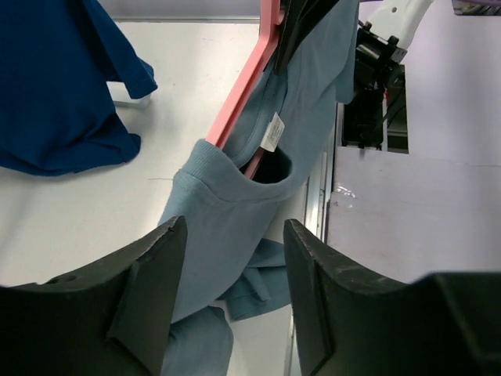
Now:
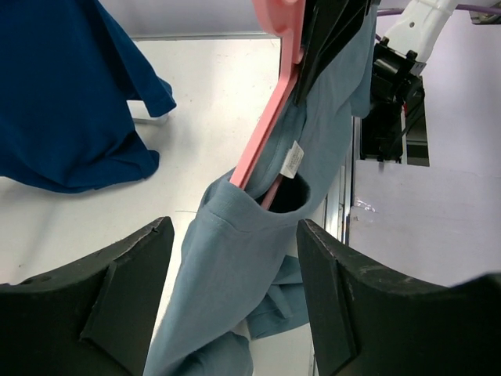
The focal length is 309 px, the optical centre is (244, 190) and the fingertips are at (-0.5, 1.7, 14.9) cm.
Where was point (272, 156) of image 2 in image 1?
[252, 128]
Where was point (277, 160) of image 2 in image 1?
[257, 133]
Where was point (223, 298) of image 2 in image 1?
[197, 271]
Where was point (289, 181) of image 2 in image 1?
[270, 156]
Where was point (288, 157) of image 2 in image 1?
[268, 129]
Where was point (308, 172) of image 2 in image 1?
[290, 149]
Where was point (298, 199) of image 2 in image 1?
[280, 174]
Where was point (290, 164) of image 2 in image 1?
[271, 136]
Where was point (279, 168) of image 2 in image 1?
[260, 141]
